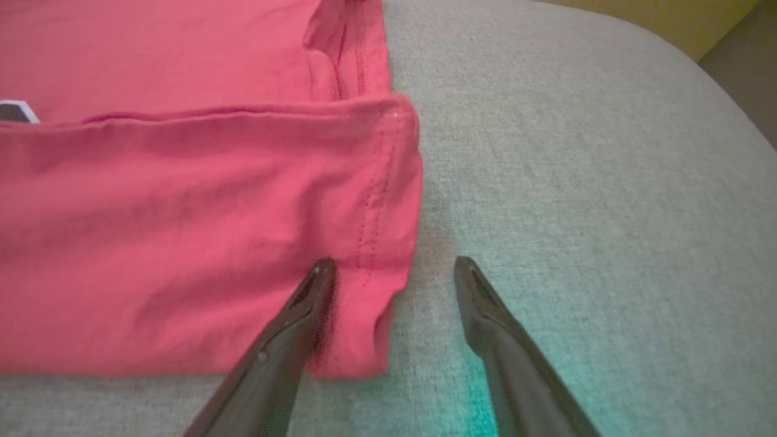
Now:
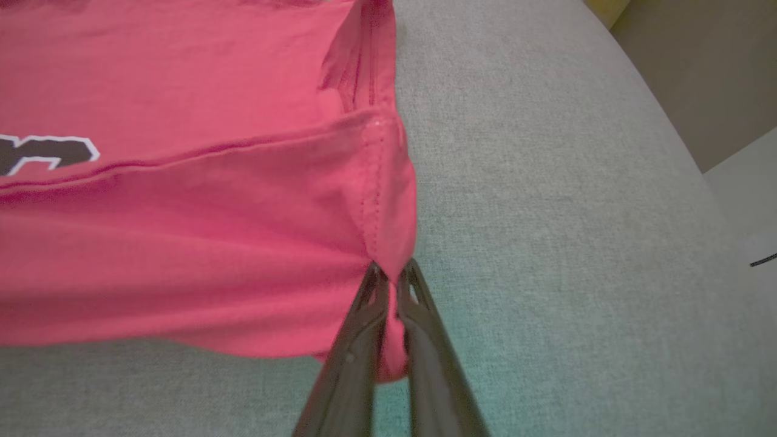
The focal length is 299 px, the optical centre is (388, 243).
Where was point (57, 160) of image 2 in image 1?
out of view
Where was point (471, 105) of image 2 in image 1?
[687, 332]
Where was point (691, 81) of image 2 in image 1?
out of view
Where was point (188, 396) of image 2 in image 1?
out of view
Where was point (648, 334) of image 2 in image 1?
out of view
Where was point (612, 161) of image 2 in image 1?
out of view
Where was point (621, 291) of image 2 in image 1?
out of view
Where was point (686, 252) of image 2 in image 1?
out of view
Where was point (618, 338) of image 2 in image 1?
out of view
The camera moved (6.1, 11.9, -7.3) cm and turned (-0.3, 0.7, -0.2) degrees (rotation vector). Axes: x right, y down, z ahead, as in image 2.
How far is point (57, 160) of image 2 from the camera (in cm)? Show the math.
In image 1: out of view, so can't triangulate
Depth by eye ~ 13.0 cm
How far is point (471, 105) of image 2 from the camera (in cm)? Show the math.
In image 1: (687, 332)
Lens distortion: too large to triangulate
Depth by eye ~ 18.3 cm
